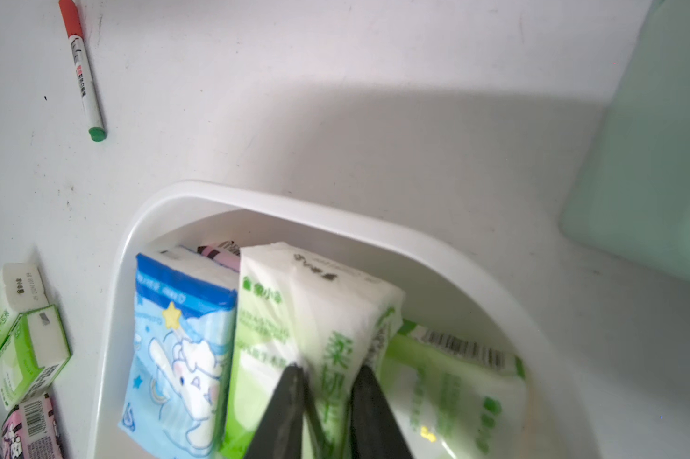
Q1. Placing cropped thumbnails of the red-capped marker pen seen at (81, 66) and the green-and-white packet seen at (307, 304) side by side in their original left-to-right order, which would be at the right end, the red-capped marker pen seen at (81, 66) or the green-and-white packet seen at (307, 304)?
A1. The green-and-white packet

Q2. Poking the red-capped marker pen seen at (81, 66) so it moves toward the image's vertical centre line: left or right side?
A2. Left

